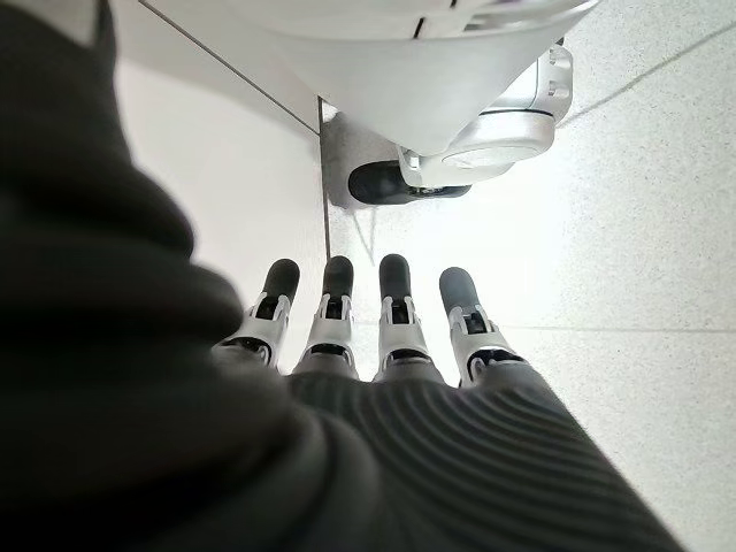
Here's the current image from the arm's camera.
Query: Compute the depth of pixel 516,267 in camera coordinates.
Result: 0.509m.
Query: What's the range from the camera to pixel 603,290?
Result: 0.485m.
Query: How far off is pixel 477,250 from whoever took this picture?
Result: 0.519m.
